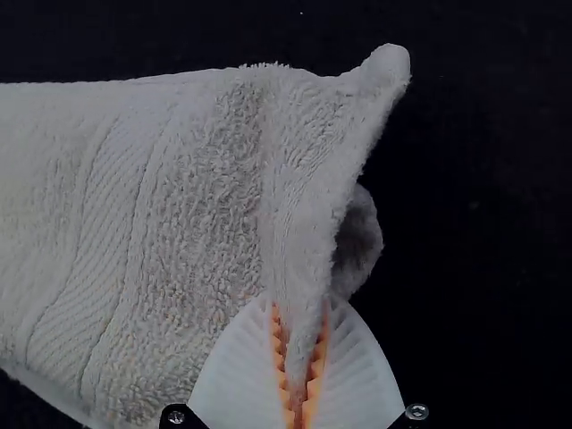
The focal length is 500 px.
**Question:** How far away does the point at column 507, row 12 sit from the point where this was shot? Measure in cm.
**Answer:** I'd say 14.5 cm.

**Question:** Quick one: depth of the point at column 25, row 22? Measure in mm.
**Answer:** That's 210 mm.

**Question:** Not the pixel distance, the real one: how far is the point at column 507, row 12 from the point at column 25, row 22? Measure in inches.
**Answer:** Approximately 9.3 in.

